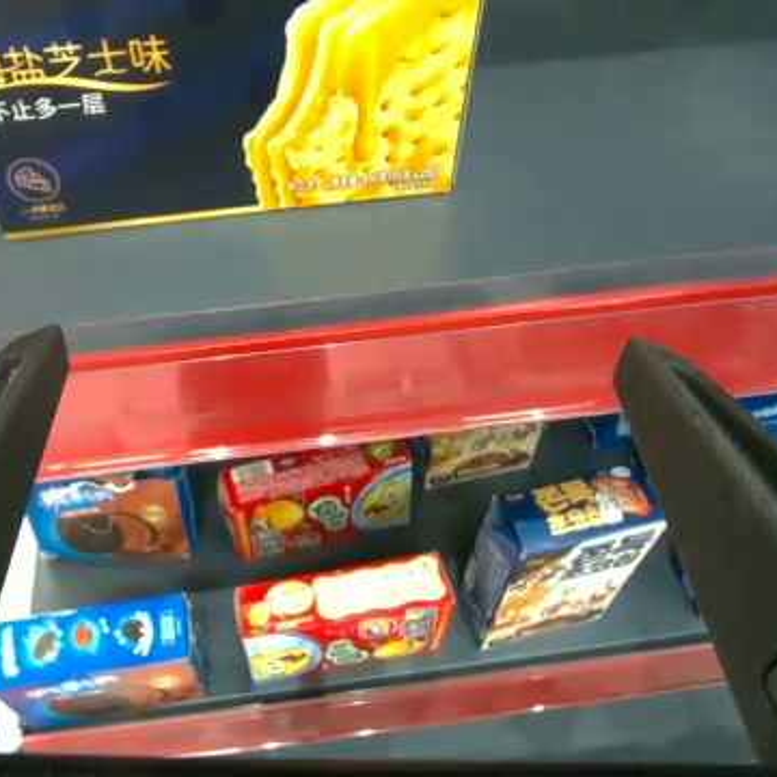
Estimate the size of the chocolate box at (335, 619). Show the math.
Actual span ≈ 14.1 cm
Edges: (242, 636), (454, 598)
Span in the image = √((454 − 242)² + (636 − 598)²) = 215 px
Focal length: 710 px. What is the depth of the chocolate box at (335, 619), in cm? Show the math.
Depth = focal length × actual span ÷ span in the image = 710 × 14.1 ÷ 215 = 46.6 cm
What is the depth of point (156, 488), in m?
0.527
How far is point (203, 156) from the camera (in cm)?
22.0
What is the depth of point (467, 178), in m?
0.251
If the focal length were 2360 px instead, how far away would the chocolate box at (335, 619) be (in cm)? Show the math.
Depth = focal length × actual span ÷ span in the image = 2360 × 14.1 ÷ 215 = 154.8 cm
